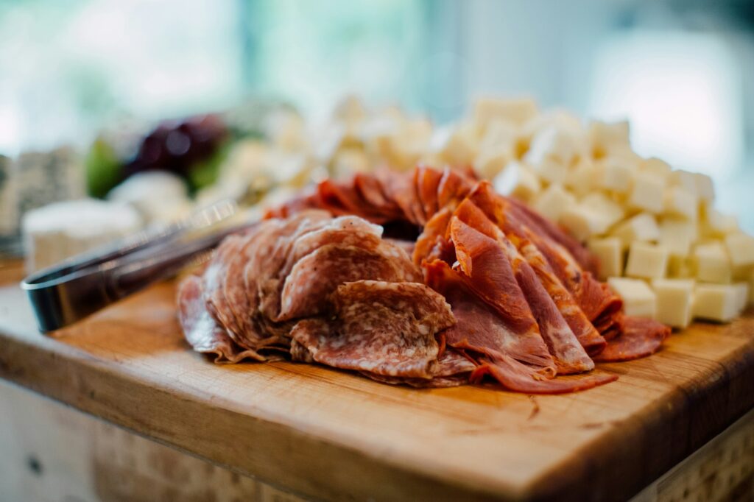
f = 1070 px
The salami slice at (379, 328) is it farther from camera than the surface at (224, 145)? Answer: Nope.
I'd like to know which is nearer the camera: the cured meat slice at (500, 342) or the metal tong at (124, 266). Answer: The cured meat slice.
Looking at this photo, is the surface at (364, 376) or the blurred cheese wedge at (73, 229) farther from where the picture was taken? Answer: The blurred cheese wedge at (73, 229).
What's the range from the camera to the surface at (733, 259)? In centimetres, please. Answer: Approx. 61.7 centimetres.
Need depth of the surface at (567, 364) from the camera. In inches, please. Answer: Approx. 20.9 inches.
